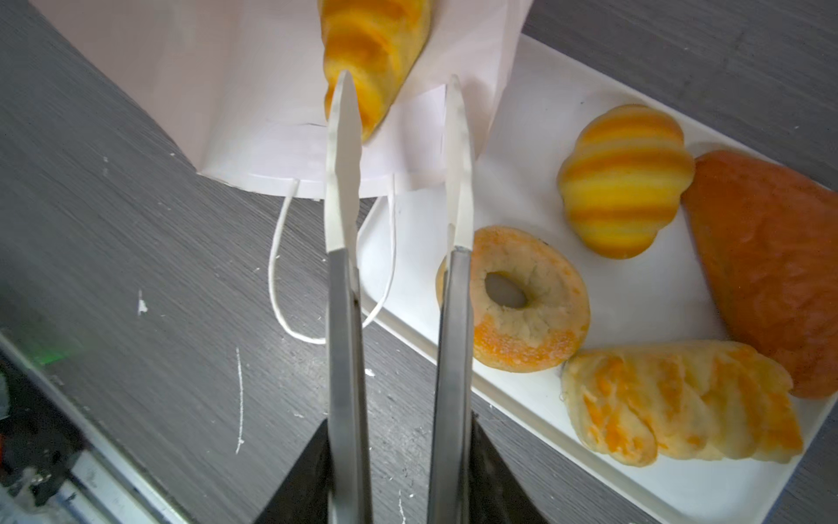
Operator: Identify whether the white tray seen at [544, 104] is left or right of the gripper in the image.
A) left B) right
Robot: B
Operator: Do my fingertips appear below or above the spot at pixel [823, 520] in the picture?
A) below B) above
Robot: B
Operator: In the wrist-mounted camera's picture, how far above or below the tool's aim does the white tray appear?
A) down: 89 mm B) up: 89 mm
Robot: B
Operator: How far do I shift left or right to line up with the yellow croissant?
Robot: left: 13 mm
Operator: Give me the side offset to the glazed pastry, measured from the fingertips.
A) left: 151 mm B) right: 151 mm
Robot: B
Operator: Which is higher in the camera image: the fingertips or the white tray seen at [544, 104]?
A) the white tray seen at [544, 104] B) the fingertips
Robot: A
